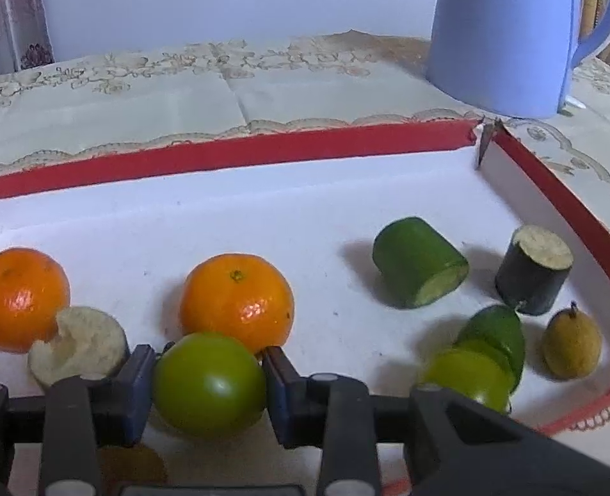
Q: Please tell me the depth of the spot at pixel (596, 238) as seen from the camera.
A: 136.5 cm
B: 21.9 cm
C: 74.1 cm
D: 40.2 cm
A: B
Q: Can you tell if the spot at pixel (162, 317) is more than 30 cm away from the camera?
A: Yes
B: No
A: B
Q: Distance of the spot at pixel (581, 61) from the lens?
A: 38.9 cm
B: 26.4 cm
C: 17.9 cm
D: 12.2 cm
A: A
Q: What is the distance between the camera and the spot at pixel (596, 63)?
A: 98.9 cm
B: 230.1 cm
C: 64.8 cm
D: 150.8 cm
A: C
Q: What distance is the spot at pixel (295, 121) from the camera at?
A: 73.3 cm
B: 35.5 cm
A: B
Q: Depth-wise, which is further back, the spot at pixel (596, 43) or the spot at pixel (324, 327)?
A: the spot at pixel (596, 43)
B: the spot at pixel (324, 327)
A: A
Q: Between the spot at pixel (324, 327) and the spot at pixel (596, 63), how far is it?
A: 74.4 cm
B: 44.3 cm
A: A
